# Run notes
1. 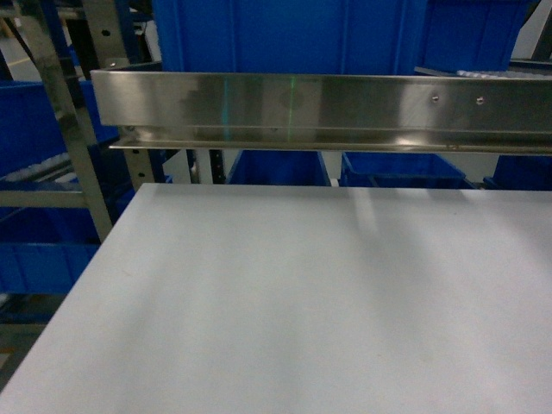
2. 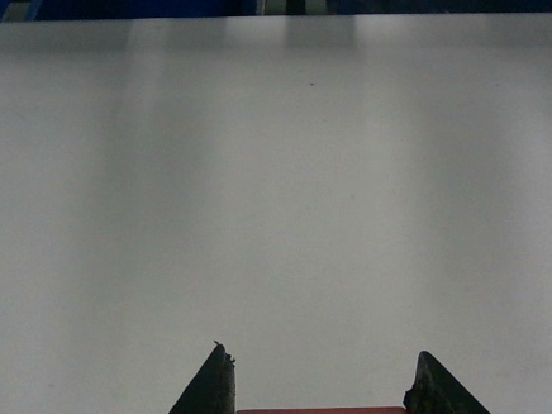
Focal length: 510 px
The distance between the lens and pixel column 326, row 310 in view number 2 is 31.3 centimeters.
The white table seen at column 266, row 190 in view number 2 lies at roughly 35.5 centimeters from the camera.
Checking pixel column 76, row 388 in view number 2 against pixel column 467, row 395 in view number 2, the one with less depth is pixel column 467, row 395 in view number 2.
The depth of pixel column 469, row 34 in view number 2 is 41.4 centimeters.
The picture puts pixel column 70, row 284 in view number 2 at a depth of 32.4 centimeters.
